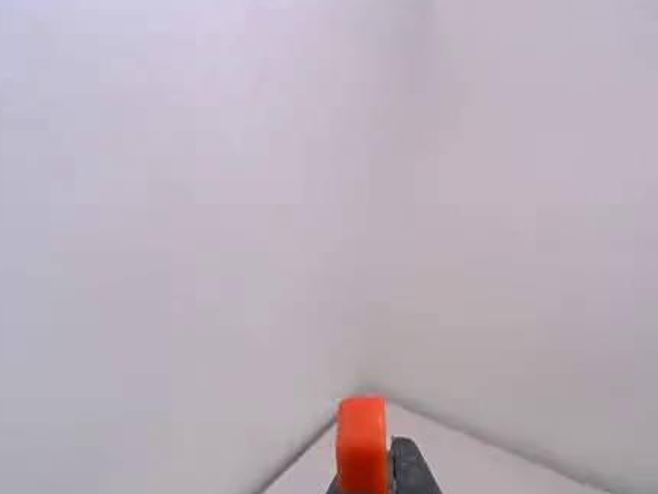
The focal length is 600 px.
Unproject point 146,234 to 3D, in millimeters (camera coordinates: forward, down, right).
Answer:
(521, -10, -155)

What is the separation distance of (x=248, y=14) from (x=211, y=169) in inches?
5.73

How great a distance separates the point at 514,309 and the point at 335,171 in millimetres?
410

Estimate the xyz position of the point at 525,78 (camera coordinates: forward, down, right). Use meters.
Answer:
(0.897, -0.261, 0.303)

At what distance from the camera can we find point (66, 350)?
1.568 feet

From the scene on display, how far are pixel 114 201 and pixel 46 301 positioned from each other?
9.0 cm

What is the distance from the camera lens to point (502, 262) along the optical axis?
96.9 cm

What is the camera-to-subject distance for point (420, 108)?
991 millimetres

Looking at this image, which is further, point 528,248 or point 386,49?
point 528,248

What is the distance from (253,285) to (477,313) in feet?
1.55

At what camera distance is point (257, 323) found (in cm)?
72.6

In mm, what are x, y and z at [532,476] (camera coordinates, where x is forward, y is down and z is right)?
(963, 386, 342)

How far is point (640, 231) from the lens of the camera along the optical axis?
0.85 m

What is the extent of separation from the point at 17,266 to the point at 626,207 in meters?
0.79

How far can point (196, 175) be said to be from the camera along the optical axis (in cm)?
55.5

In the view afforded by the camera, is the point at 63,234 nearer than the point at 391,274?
Yes

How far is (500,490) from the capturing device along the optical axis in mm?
915

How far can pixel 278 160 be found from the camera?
66.8cm

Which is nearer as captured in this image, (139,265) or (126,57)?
(126,57)

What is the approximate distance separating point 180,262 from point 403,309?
586 mm

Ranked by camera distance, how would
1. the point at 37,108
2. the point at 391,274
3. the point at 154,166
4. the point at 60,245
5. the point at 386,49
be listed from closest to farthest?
the point at 37,108 → the point at 60,245 → the point at 154,166 → the point at 386,49 → the point at 391,274

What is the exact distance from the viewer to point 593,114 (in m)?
0.86

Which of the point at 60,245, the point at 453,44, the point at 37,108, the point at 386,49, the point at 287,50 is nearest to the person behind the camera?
the point at 37,108
